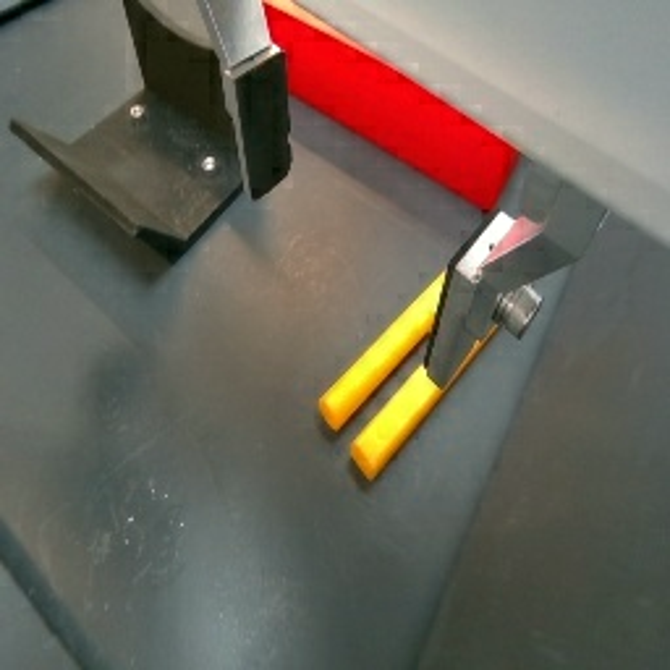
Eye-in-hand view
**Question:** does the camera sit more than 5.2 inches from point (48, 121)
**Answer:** Yes.

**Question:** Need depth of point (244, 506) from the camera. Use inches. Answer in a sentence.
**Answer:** Point (244, 506) is at a depth of 7.8 inches.

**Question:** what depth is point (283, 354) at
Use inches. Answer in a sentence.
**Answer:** Point (283, 354) lies at roughly 9.2 inches from the camera.

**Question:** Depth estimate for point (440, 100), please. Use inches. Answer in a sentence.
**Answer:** From the lens, point (440, 100) is about 10.4 inches away.

